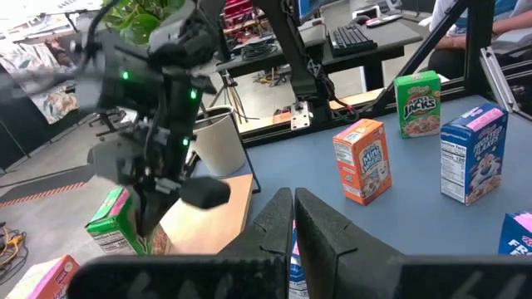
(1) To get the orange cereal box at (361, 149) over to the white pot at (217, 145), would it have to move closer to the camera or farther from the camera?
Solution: farther
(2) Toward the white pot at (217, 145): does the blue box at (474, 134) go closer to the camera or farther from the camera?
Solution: farther
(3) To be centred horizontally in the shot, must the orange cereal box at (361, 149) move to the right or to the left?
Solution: left
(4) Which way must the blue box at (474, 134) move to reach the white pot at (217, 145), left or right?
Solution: left
